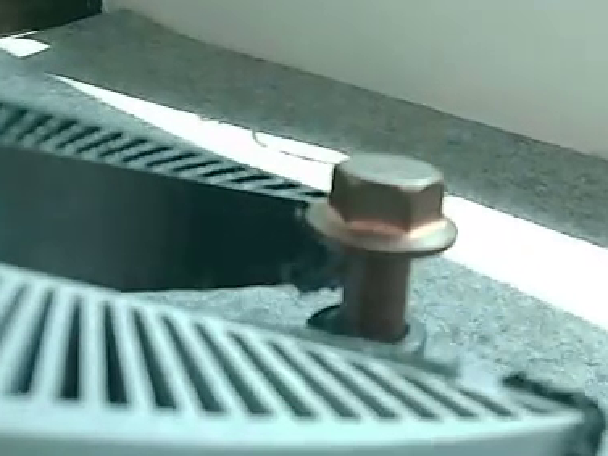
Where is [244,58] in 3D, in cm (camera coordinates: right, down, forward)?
(-5.0, -14.4, 64.3)

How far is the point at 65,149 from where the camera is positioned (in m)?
0.101

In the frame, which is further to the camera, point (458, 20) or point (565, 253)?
point (458, 20)

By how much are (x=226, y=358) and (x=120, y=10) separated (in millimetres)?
749

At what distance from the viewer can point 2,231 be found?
10.2 cm

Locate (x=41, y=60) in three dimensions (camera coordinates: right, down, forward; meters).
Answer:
(-0.215, -0.138, 0.646)

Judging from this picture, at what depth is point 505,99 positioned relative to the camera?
1.658 feet

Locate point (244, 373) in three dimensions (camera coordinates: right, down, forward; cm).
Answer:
(-0.5, 1.3, 6.4)

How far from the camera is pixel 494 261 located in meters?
0.373

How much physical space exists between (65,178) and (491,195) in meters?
0.363

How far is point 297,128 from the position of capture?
521mm

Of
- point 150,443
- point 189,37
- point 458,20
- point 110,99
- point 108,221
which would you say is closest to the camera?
point 150,443

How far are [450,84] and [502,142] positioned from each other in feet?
0.215

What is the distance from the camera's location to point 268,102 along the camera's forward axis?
0.564 meters

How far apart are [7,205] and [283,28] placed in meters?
0.546

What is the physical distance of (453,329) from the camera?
1.071ft

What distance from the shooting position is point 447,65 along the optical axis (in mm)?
526

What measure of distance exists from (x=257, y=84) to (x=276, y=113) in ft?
0.196

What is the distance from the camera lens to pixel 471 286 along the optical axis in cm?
35.5

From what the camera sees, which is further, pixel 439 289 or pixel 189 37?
pixel 189 37

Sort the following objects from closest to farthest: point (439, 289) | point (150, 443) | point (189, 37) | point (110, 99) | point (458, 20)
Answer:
point (150, 443), point (439, 289), point (458, 20), point (110, 99), point (189, 37)

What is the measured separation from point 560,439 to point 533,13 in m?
0.447
